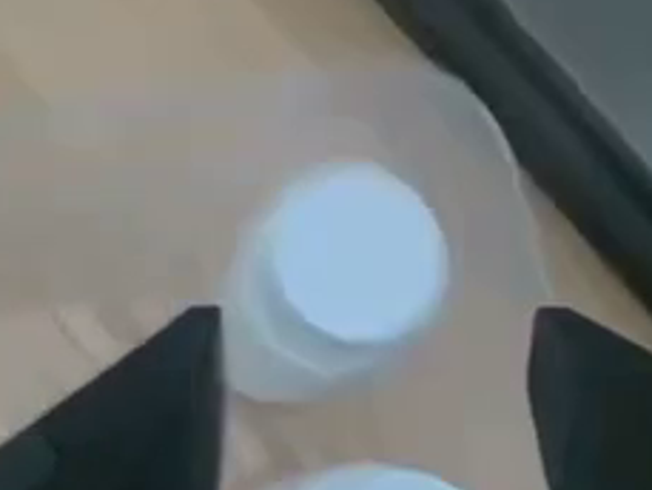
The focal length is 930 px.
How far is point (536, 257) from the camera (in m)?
0.270
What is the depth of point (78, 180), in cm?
24.4
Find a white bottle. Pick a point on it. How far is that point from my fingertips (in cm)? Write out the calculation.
Where the fingertips would meet: at (369, 375), depth ≈ 10.9 cm
White bottle: at (334, 289), depth ≈ 17.1 cm
Forward = object depth − fingertip depth = 17.1 − 10.9 = 6.2 cm
Right of the fingertips ≈ 0.0 cm
Down from the fingertips ≈ -0.5 cm
Total distance = √(forward² + right² + down²) = √(6.2² + 0.0² + (-0.5)²) = 6.2 cm
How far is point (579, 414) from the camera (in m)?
0.090
